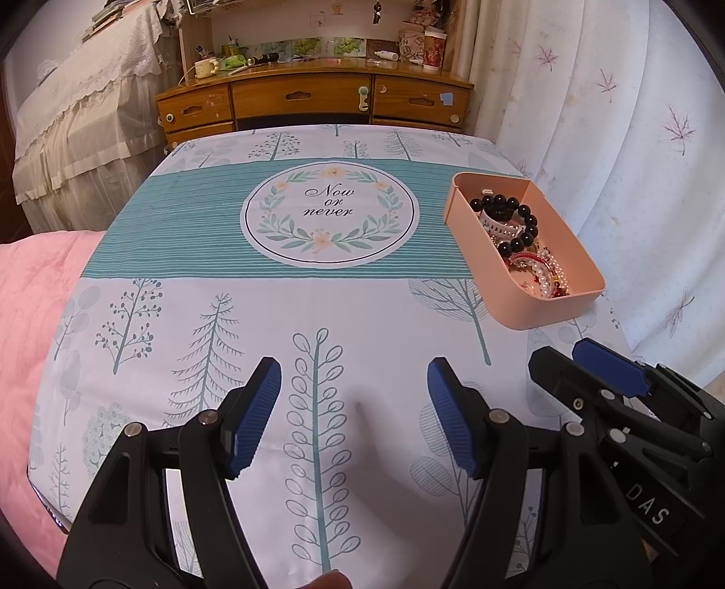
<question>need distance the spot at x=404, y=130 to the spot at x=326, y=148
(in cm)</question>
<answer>18</answer>
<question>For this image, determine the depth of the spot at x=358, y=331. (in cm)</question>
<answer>21</answer>
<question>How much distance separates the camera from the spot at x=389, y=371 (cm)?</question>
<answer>19</answer>
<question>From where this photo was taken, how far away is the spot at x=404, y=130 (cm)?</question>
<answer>48</answer>
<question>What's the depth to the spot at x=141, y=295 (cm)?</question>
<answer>22</answer>
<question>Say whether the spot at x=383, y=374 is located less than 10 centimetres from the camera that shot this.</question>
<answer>no</answer>
